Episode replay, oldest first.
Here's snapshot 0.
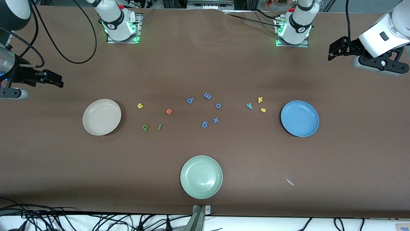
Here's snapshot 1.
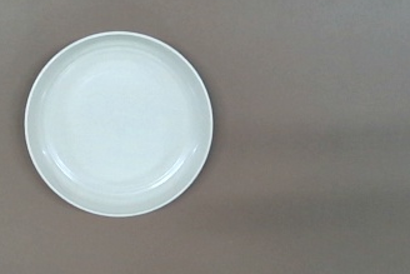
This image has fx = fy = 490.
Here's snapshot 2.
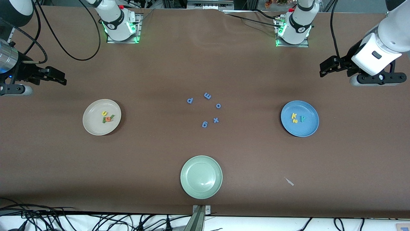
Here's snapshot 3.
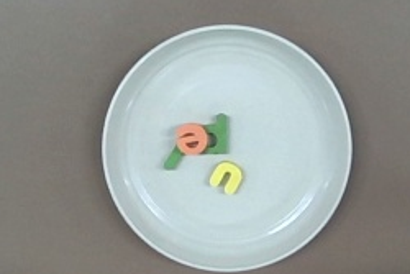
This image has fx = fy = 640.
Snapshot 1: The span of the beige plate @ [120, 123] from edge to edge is 20 cm.
